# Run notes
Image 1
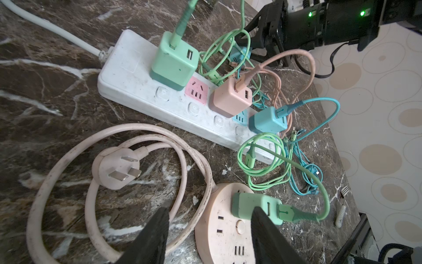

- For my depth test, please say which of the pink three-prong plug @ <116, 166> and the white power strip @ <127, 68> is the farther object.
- The white power strip is deeper.
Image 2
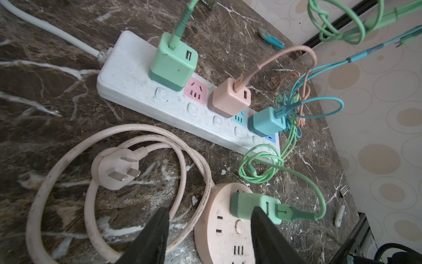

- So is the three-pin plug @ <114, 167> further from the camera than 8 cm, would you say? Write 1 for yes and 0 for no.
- 1
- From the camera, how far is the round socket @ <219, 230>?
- I'd say 16.9 cm.
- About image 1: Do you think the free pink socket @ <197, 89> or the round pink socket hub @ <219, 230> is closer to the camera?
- The round pink socket hub is in front.
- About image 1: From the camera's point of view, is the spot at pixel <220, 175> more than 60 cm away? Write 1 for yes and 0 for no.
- 0
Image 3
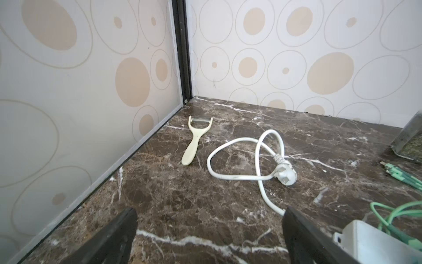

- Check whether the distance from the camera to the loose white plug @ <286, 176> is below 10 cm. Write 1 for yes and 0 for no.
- 0
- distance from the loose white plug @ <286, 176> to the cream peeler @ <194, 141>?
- The distance is about 18.5 cm.
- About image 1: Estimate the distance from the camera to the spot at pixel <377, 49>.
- It's roughly 56.2 cm from the lens.
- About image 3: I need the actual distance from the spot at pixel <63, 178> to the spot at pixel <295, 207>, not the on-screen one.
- The distance is about 37.6 cm.
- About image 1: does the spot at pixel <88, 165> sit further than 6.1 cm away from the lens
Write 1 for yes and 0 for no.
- 1
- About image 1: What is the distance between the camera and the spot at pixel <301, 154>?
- Around 39.8 cm.
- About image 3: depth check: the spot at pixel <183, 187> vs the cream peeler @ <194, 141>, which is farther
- It would be the cream peeler @ <194, 141>.
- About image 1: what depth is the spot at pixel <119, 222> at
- It's roughly 14.2 cm from the lens.
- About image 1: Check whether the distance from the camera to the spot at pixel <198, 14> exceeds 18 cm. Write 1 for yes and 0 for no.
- 1
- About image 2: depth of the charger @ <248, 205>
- Depth: 16.5 cm.
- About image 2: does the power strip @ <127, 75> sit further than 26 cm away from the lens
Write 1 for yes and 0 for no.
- 0
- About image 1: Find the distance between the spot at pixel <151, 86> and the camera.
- Roughly 16.8 cm.
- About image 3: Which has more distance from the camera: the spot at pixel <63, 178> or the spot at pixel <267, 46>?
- The spot at pixel <267, 46> is farther.
